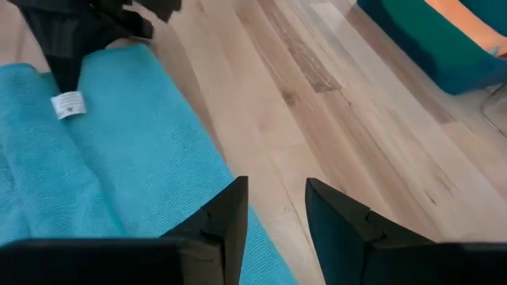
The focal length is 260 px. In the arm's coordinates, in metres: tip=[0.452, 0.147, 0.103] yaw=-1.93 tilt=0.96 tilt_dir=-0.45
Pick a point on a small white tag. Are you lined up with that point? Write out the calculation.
Small white tag: pixel (67, 102)
Going straight down, the gripper lands at: (249, 245)
Gap right in the image ≈ -0.168 m
Gap up in the image ≈ 0.114 m
Image right, in the arm's axes = (cos(yaw), sin(yaw)) = (cos(-1.93), sin(-1.93)) = (-0.352, -0.936)
Image up, in the arm's axes = (-sin(yaw), cos(yaw)) = (0.936, -0.352)
Move = gap right × image right + gap up × image up = -0.168 × (-0.352, -0.936) + 0.114 × (0.936, -0.352) = (0.166, 0.117) m
New position = tip + move = (0.452, 0.147) + (0.166, 0.117) = (0.618, 0.264) m
Length of the move = √(0.166² + 0.117²) = 0.203 m
Lined up (within 0.02 m)? 0.203 ≥ 0.02, so no
